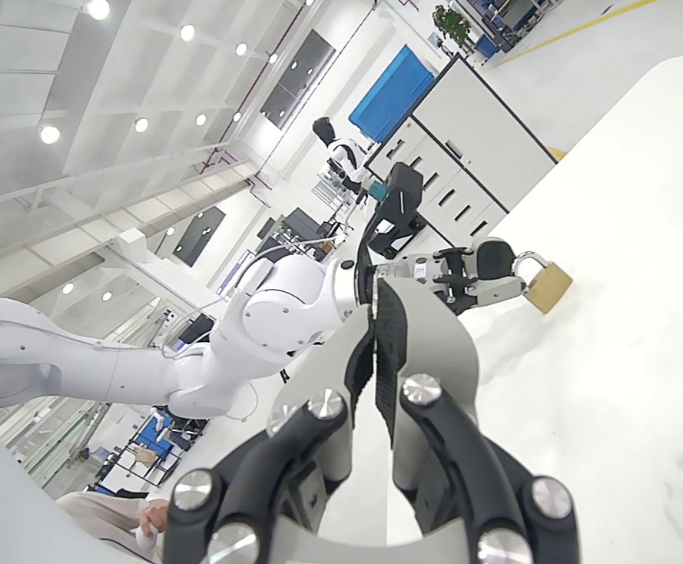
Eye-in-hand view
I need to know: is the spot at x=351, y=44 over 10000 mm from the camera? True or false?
false
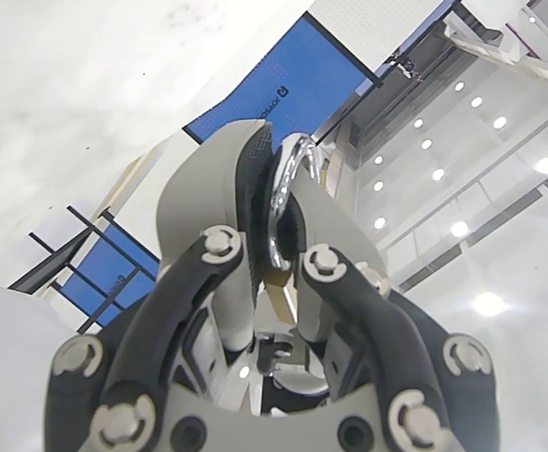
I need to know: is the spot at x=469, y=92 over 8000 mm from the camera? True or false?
true
